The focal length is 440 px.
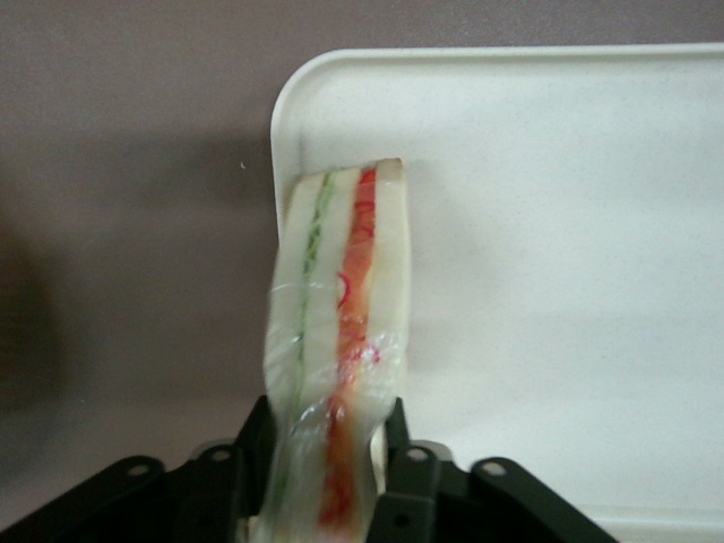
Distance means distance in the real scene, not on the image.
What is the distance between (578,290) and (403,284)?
4.62 inches

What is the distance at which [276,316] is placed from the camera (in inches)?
5.73

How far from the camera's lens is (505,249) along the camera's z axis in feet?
0.69

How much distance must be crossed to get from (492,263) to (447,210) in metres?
0.04

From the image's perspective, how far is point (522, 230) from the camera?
20.7 cm

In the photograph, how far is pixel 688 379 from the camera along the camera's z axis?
231 mm

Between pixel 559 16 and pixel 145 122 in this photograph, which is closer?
pixel 559 16

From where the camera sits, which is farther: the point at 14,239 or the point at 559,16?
the point at 14,239

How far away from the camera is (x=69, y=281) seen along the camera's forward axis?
23.0 cm

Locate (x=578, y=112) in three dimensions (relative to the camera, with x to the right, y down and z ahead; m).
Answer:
(0.092, -0.071, 0.188)

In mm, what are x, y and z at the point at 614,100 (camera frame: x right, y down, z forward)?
(106, -75, 186)

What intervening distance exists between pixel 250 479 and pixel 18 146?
19.5 centimetres

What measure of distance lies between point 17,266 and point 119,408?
0.315 feet

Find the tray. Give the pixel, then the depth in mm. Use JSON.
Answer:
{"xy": [566, 226], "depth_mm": 206}

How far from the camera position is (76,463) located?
10.80 inches

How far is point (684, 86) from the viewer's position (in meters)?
0.18

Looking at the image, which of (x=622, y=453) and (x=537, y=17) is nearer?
(x=537, y=17)

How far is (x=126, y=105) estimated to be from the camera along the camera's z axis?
19.7cm

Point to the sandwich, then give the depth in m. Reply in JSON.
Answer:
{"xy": [339, 306], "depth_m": 0.143}
